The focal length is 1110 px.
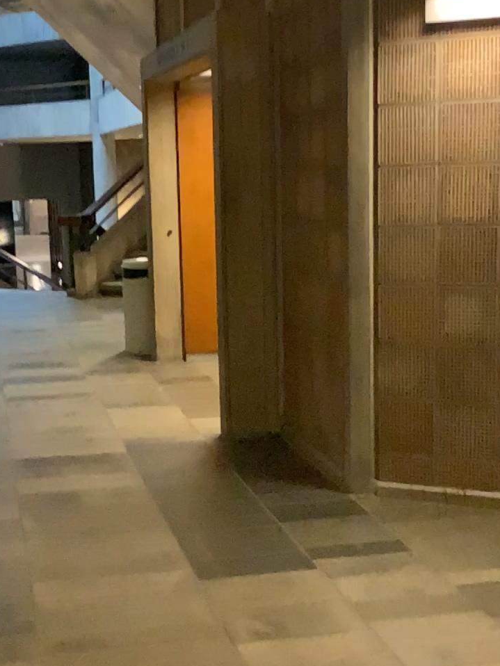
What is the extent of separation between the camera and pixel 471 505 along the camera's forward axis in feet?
15.4

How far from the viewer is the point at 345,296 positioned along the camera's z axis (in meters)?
4.90

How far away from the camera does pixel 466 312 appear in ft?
15.5

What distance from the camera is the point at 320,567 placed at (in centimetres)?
405

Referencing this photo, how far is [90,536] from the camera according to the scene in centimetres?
438

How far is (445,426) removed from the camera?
485cm

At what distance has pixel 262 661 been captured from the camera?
330 centimetres

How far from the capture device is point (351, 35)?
4.68 metres

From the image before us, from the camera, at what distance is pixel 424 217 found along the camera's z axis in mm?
4742
